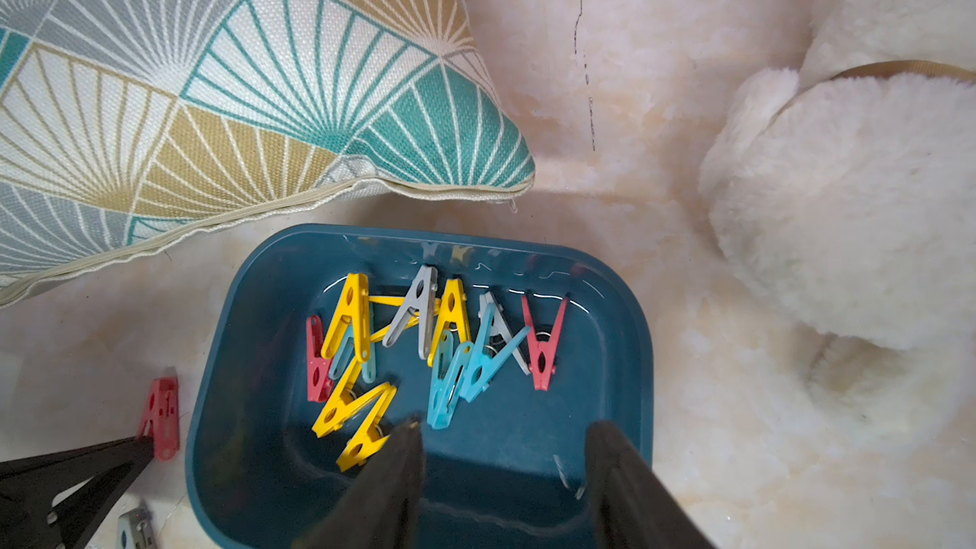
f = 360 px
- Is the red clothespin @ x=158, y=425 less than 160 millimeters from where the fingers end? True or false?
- false
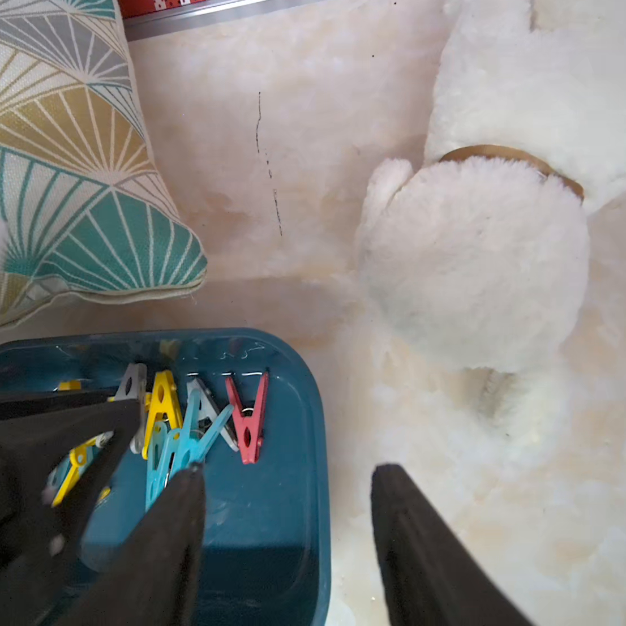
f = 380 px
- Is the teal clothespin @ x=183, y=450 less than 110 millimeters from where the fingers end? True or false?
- false
